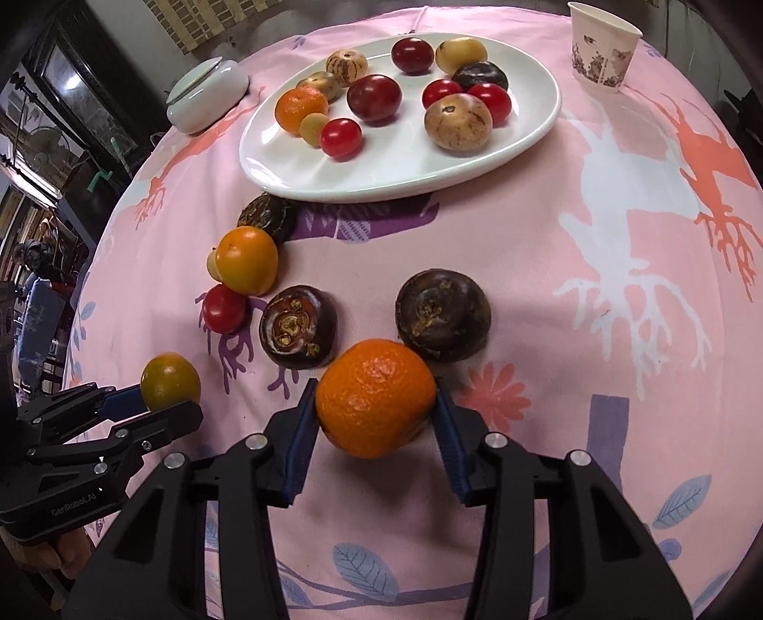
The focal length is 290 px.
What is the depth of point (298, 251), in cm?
17.9
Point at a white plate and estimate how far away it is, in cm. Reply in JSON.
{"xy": [398, 162], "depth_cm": 17.3}
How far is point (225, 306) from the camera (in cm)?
15.8
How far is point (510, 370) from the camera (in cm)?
12.3
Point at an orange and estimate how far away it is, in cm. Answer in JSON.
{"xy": [375, 397], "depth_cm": 9.5}
